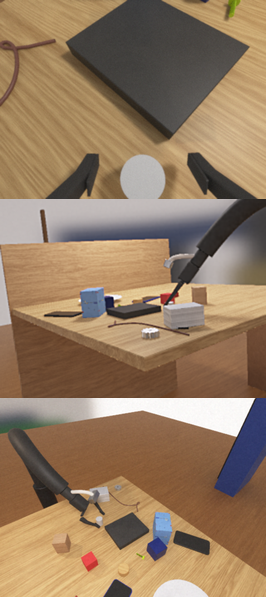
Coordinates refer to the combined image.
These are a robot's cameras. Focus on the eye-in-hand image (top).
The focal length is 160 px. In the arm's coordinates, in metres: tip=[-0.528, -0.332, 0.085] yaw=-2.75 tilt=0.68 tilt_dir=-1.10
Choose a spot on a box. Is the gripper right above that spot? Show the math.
Box: pixel (157, 59)
Where the gripper would land, going straight down: (143, 161)
Error right in the picture ≈ 0.017 m
Error up in the picture ≈ 0.094 m
Picture right, in the arm's axes = (cos(yaw), sin(yaw)) = (cos(-2.75), sin(-2.75)) = (-0.924, -0.382)
Picture up, in the arm's axes = (-sin(yaw), cos(yaw)) = (0.382, -0.924)
Move = error right × picture right + error up × picture up = 0.017 × (-0.924, -0.382) + 0.094 × (0.382, -0.924) = (0.020, -0.093) m
Target = tip + move = (-0.528, -0.332) + (0.020, -0.093) = (-0.508, -0.425) m
Length of the move = √(0.020² + (-0.093)²) = 0.095 m
Lined up (within 0.02 m)? 0.095 ≥ 0.02, so no
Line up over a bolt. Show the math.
Bolt: pixel (233, 5)
Where the gripper would land, going straight down: (143, 161)
Error right in the picture ≈ 0.122 m
Error up in the picture ≈ 0.186 m
Picture right, in the arm's axes = (cos(yaw), sin(yaw)) = (cos(-2.75), sin(-2.75)) = (-0.924, -0.382)
Picture up, in the arm's axes = (-sin(yaw), cos(yaw)) = (0.382, -0.924)
Move = error right × picture right + error up × picture up = 0.122 × (-0.924, -0.382) + 0.186 × (0.382, -0.924) = (-0.042, -0.218) m
Target = tip + move = (-0.528, -0.332) + (-0.042, -0.218) = (-0.570, -0.550) m
Length of the move = √((-0.042)² + (-0.218)²) = 0.222 m
Already lined up (within 0.02 m)? 0.222 ≥ 0.02, so no
